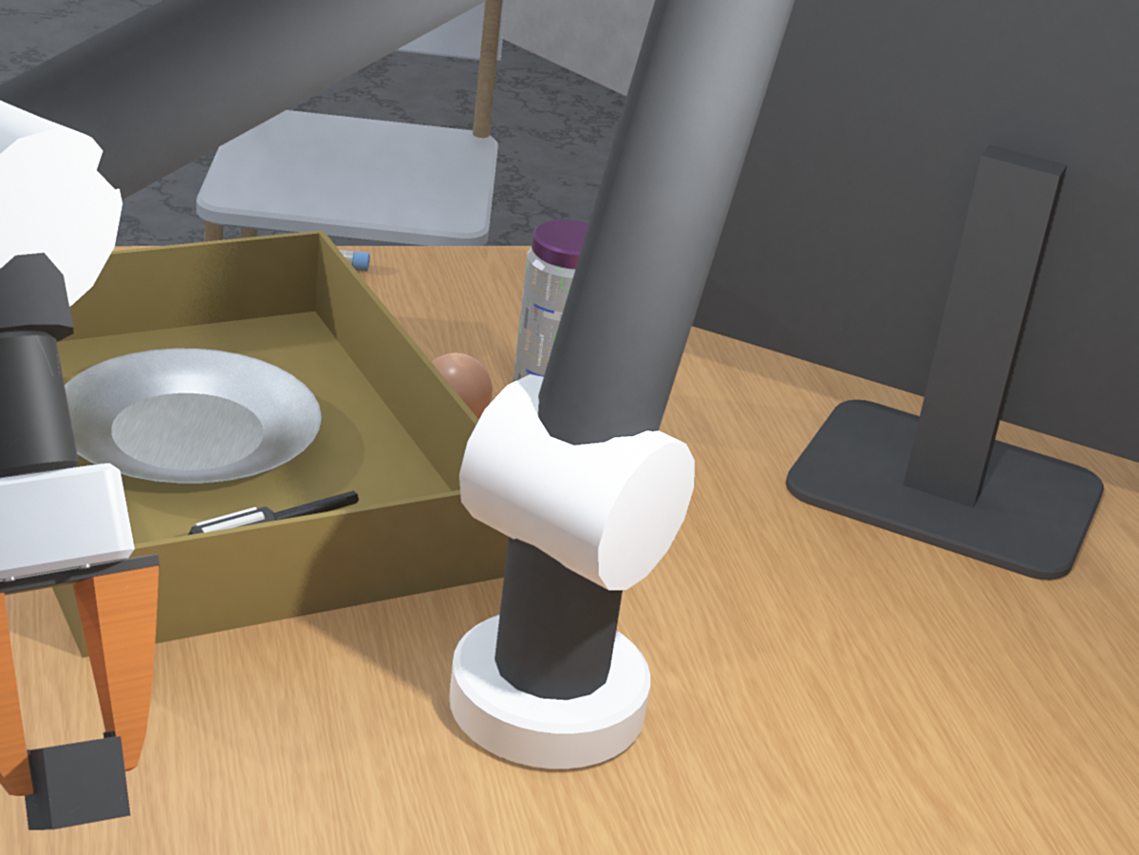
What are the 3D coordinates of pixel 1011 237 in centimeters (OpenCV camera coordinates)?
(30.8, -13.3, 134.5)

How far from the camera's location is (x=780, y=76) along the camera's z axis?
1394 millimetres

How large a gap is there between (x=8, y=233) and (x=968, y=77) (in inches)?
29.10

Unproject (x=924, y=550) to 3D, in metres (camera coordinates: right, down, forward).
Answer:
(0.259, 0.090, 1.408)

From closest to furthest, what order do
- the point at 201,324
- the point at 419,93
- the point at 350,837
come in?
the point at 350,837 → the point at 201,324 → the point at 419,93

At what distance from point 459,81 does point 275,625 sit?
3.605 metres

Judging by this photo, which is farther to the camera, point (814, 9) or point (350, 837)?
point (814, 9)

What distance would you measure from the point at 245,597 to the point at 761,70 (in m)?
0.473

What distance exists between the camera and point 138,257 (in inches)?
59.70

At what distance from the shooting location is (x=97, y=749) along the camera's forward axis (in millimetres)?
844

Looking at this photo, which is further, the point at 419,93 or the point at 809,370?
the point at 419,93

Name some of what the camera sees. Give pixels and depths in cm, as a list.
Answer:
- monitor (949, 259): 140.0 cm
- plate (190, 415): 144.1 cm

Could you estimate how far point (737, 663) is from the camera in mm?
1264

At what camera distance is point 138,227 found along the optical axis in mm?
3816

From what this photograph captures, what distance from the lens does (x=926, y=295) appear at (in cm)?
141.9

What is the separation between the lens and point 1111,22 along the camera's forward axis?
128.0cm

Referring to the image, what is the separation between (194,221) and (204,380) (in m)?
2.464

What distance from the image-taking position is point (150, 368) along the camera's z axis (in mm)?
1474
